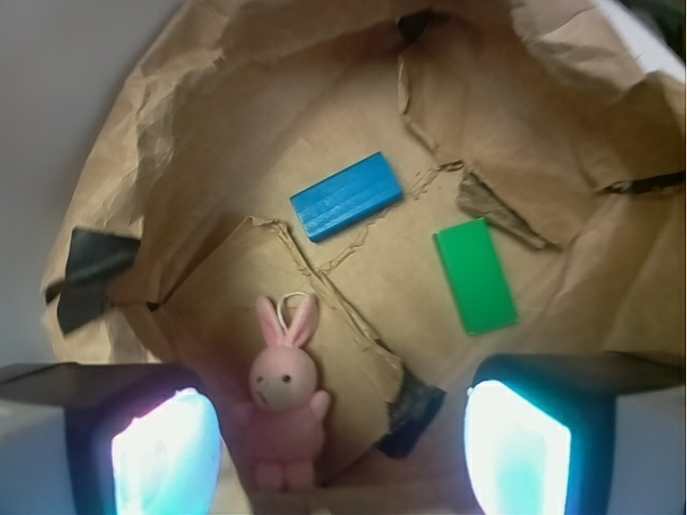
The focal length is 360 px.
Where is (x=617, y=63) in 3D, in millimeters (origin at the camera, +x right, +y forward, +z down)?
(106, 115, -72)

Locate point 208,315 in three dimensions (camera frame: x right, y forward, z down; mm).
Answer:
(-77, 232, 35)

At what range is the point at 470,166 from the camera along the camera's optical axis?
0.207 metres

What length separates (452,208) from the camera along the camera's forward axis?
0.217 metres

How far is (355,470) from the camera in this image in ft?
0.670

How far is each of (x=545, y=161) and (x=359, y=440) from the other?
20.3 centimetres

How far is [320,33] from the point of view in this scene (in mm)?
182

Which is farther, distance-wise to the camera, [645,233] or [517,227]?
[517,227]

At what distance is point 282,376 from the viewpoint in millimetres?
191

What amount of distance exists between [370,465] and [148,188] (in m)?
0.189

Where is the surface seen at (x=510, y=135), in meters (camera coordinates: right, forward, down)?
(0.114, 0.214, -0.079)

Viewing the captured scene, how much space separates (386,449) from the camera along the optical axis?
20.5cm

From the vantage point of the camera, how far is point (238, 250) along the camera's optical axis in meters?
0.226

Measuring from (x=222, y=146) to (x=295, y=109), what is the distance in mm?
53

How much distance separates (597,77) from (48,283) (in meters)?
0.219

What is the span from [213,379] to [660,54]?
37.3cm

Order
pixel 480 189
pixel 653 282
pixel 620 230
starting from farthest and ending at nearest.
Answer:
pixel 480 189
pixel 620 230
pixel 653 282

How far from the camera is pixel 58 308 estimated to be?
0.121 m

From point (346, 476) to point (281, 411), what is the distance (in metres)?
0.065

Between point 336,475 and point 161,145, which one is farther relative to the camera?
point 336,475

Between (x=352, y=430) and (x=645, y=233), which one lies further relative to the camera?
(x=352, y=430)

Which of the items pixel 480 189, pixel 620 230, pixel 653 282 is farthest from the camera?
pixel 480 189

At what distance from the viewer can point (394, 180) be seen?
20.9 cm
